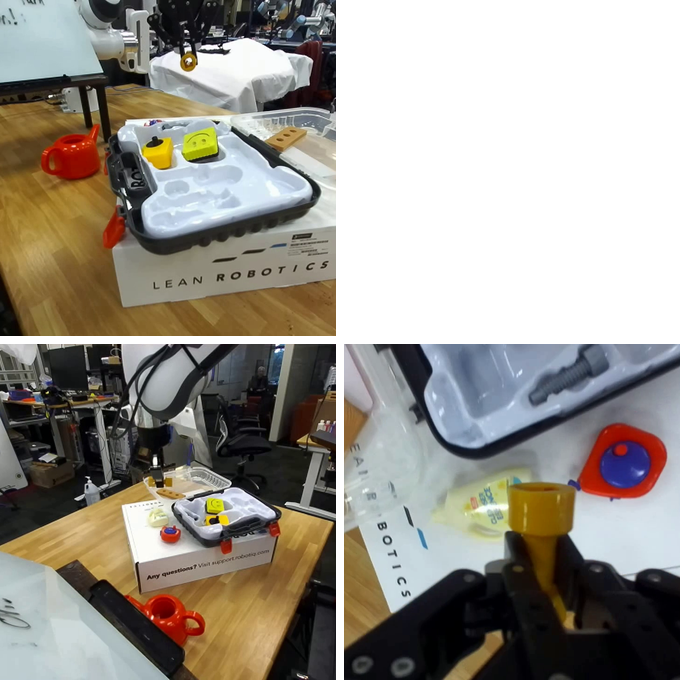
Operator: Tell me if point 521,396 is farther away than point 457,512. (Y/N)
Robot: N.
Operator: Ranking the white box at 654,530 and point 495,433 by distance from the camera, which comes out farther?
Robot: The white box at 654,530.
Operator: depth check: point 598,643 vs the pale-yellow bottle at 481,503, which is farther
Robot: The pale-yellow bottle at 481,503.
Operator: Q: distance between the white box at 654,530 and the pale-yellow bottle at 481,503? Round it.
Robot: 6 in.
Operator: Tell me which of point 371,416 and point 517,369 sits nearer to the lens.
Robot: Point 517,369.
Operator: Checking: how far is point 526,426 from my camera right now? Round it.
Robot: 10 in.
